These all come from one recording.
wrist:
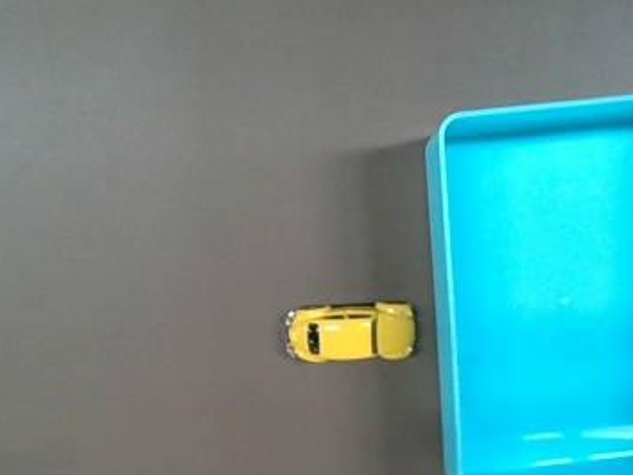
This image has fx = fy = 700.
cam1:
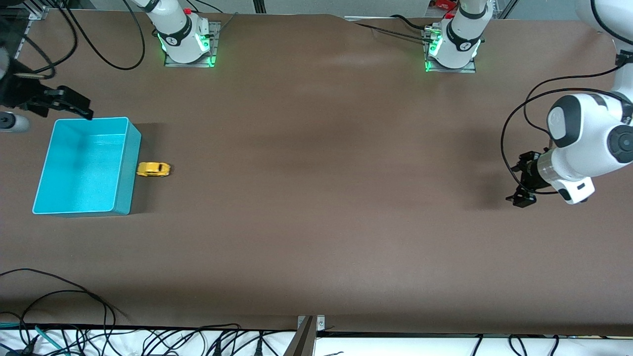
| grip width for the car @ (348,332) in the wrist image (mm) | 46 |
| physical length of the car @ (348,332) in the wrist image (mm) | 106 |
